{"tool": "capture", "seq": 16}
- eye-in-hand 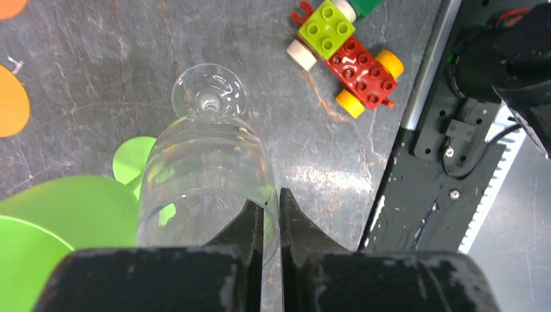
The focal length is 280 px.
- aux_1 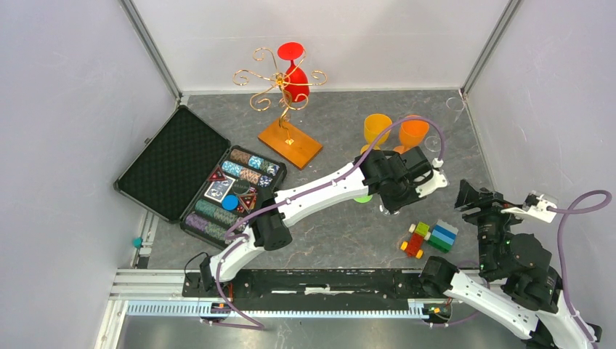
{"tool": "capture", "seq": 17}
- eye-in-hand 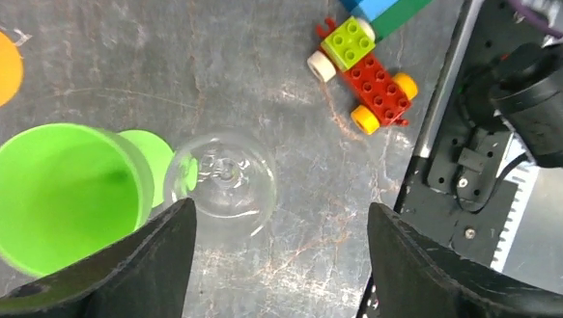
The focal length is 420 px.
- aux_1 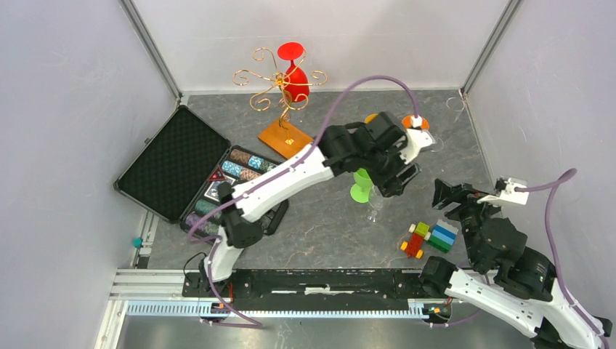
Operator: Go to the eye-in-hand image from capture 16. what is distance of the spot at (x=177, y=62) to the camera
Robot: 26.2 cm.
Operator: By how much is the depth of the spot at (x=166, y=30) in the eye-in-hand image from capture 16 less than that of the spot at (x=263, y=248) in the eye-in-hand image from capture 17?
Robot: 15.0 cm.
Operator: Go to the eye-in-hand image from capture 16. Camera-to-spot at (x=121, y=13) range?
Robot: 24.7 cm.
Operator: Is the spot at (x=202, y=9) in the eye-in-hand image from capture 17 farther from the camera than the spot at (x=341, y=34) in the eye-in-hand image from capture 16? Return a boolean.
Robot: True
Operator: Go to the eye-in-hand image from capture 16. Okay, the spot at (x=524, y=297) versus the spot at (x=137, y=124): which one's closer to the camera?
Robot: The spot at (x=137, y=124).
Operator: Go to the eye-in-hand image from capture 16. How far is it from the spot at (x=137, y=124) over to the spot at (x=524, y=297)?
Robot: 51.8 cm.
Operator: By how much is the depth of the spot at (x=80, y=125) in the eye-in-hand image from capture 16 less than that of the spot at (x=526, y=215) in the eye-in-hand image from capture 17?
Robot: 15.0 cm.
